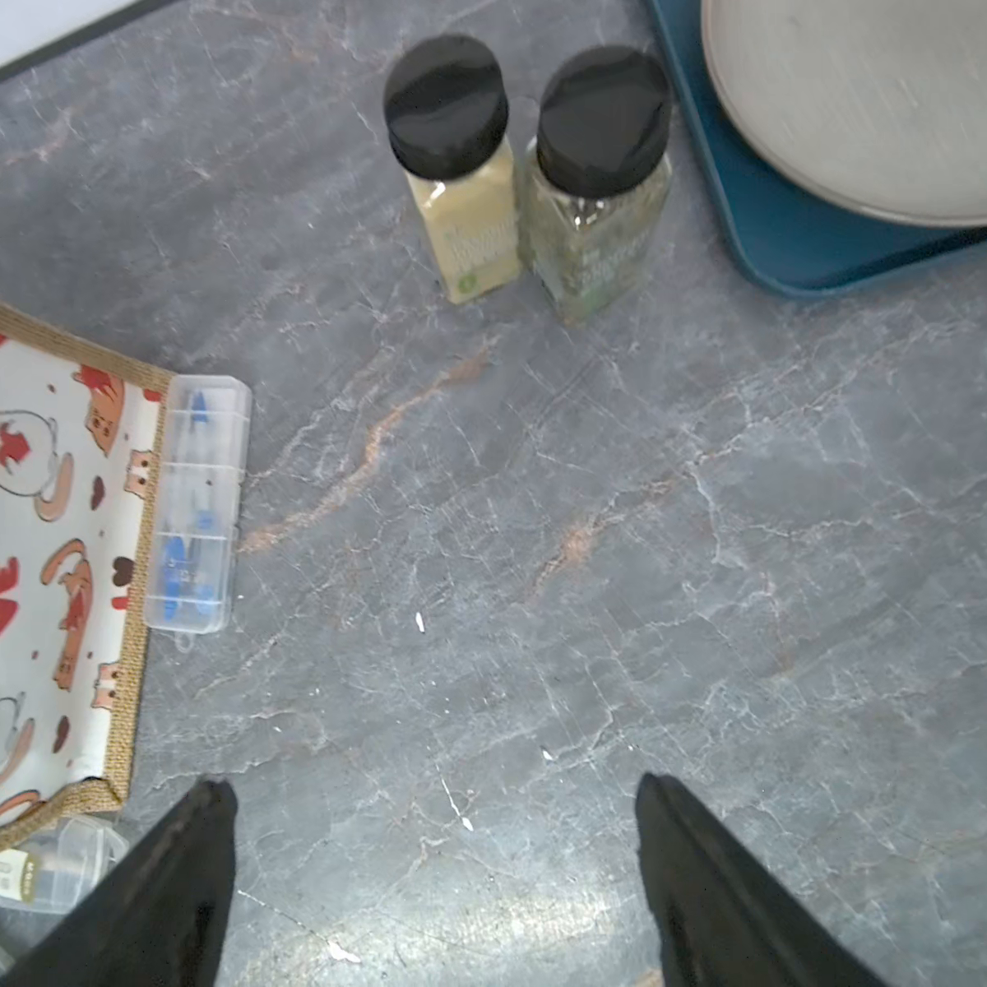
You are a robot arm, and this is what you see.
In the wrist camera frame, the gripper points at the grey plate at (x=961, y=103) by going up.
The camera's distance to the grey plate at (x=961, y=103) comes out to twenty-four centimetres.
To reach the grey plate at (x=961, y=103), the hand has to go right.
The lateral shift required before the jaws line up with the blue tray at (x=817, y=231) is seventeen centimetres to the right.
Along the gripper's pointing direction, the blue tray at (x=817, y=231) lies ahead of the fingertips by twenty-one centimetres.
